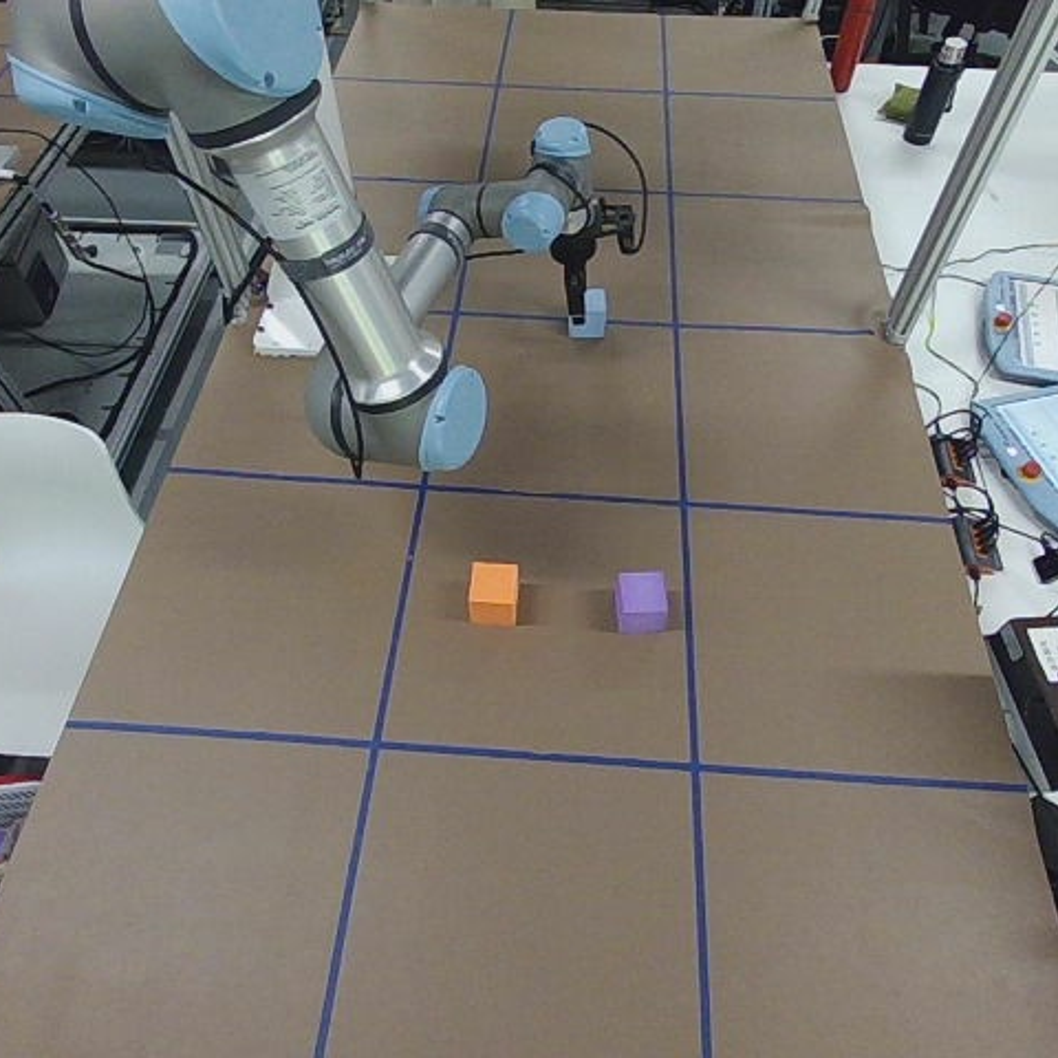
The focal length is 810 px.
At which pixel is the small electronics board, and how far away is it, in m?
(973, 514), 1.300 m
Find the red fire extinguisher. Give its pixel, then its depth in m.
(854, 34), 1.993 m
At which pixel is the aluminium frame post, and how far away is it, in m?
(1037, 40), 1.021 m
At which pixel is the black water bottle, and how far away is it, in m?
(937, 95), 1.908 m
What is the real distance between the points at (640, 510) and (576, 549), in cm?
12.2
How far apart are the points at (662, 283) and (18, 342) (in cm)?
201.0
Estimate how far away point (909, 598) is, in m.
1.141
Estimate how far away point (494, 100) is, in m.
1.899
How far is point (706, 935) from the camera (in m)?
0.896
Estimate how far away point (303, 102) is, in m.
0.638
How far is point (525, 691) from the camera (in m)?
1.059
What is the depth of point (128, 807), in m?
0.976
